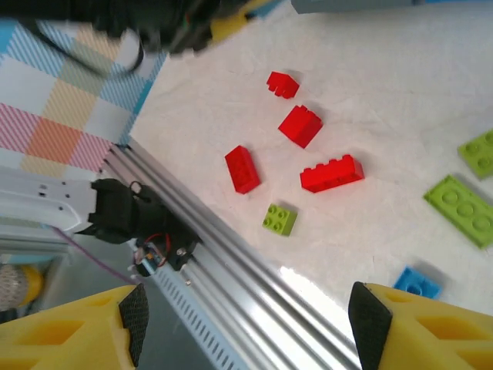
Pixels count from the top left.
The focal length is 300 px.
<question>Is the gap between the fingertips and the blue brick @ <411, 281> smaller than 20 centimeters?
A: Yes
B: No</question>
<answer>B</answer>
<question>What distance along the pointing axis separates the jaws from the lime green brick @ <280, 220>?
A: 24.7 centimeters
B: 59.3 centimeters
C: 38.3 centimeters
D: 91.9 centimeters</question>
<answer>A</answer>
<question>How far ahead of the fingertips is the small red plastic brick @ <242, 169>, measured along the gripper's pointing direction?
A: 32.6 centimeters
B: 21.2 centimeters</question>
<answer>A</answer>
<question>Which way is the small red plastic brick @ <242, 169> from the fingertips, left or right, and how far? Give it in centimetres.</question>
<answer>left: 0.4 centimeters</answer>
<question>In order to align with the lime green brick @ <280, 220>, should the arm translate left or right?
A: right
B: left</question>
<answer>A</answer>
